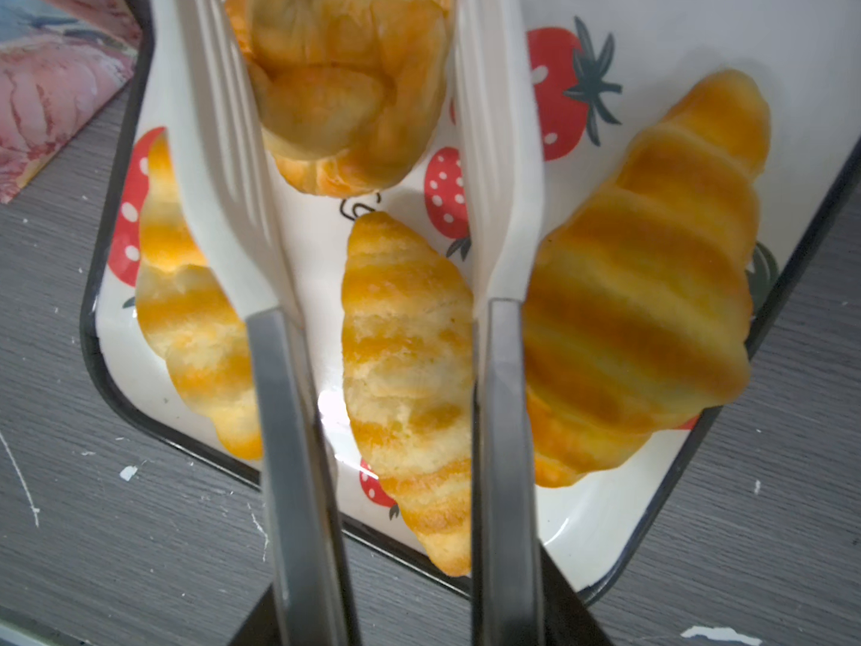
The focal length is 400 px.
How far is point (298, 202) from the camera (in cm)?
17.8
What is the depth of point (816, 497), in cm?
17.4
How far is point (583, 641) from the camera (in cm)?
6.9
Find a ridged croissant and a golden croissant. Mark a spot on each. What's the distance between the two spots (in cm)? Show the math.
Ridged croissant: pixel (192, 326), depth ≈ 15.4 cm
Golden croissant: pixel (407, 301), depth ≈ 14.4 cm
Gap in the image plane ≈ 8.3 cm
Depth gap = 15.4 − 14.4 = 1.0 cm
Total distance = √(gap in the image plane² + depth gap²) = √(8.3² + 1.0²) = 8.4 cm
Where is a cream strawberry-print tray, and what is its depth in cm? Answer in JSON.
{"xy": [815, 21], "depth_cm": 14.4}
